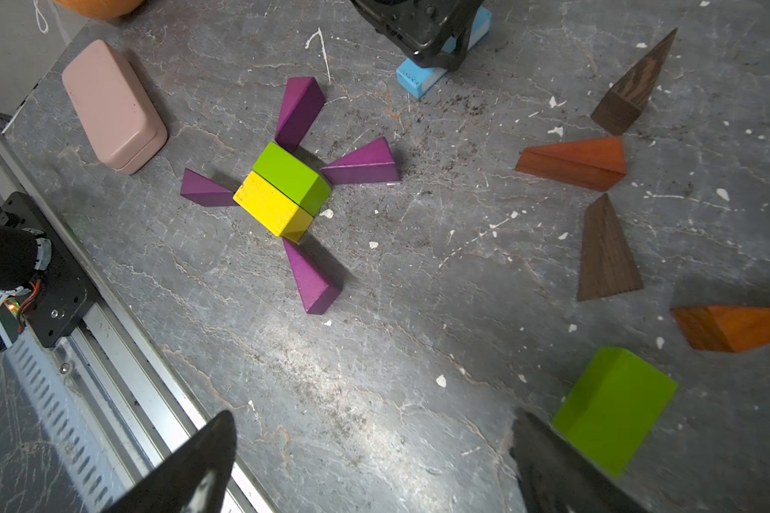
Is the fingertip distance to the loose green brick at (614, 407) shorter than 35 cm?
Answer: Yep.
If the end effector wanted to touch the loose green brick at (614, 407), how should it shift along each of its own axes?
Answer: Right 13.2 cm / down 5.5 cm / forward 5.0 cm.
